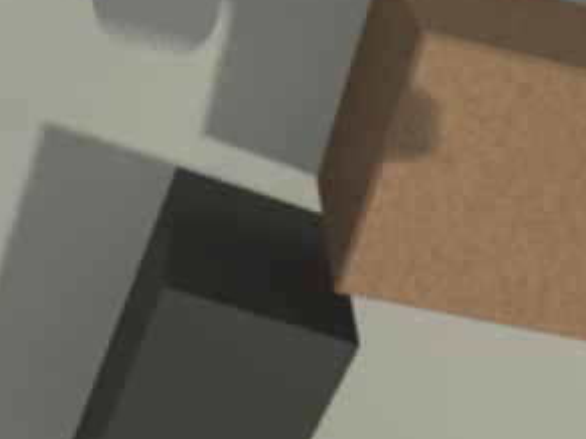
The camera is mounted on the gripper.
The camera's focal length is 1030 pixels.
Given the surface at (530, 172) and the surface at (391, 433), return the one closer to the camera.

The surface at (530, 172).

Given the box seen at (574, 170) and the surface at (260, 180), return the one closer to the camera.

The box seen at (574, 170).

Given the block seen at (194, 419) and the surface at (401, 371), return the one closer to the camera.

The block seen at (194, 419).

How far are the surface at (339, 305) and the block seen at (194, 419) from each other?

2.9 centimetres.

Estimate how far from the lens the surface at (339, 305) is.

16.1 centimetres.

